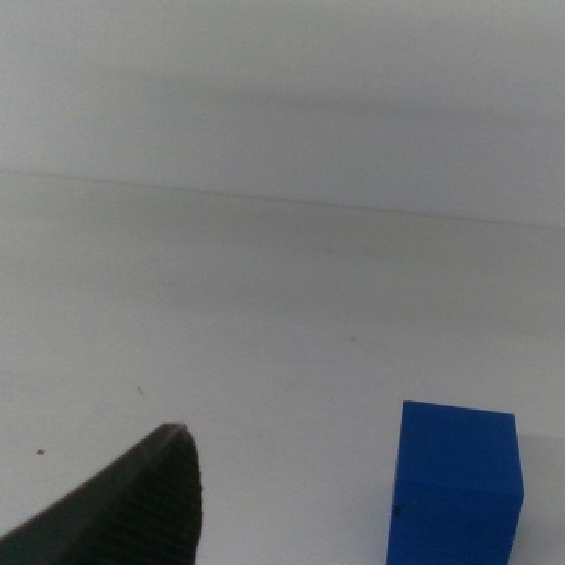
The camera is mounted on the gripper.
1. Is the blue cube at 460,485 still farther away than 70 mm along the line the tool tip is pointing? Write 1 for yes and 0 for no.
1
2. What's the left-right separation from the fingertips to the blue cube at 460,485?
right 24 mm
